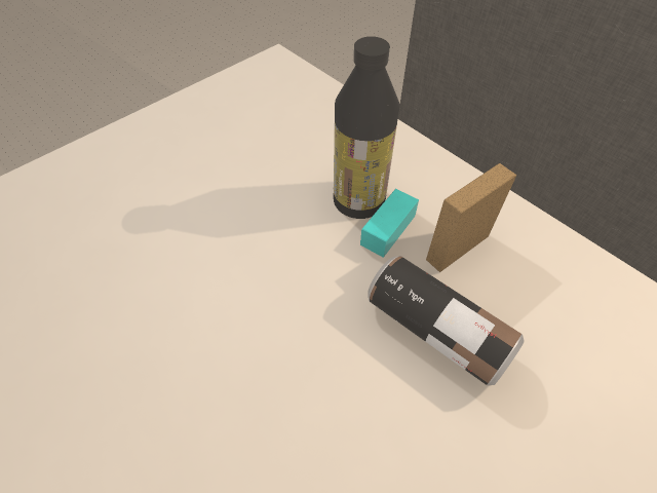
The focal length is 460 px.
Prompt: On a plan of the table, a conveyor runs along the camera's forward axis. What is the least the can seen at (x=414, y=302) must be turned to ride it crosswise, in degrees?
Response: 40

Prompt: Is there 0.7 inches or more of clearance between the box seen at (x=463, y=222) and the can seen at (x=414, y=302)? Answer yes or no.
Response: Yes

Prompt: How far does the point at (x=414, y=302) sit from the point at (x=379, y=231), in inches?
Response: 3.9

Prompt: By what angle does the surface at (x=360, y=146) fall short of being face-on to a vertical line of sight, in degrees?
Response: 90

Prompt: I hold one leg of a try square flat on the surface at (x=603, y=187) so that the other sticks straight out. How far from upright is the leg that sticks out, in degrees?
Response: 90

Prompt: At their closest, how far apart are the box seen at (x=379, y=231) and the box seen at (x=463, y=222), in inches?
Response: 1.5

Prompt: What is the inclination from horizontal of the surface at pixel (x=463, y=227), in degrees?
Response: 90

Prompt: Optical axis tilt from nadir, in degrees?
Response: 36

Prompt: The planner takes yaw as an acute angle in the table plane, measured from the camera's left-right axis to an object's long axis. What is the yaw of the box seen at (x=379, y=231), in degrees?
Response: 55

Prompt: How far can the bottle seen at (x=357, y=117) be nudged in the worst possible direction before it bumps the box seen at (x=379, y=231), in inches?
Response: 0.3

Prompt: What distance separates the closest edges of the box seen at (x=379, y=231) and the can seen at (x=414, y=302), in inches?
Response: 1.0

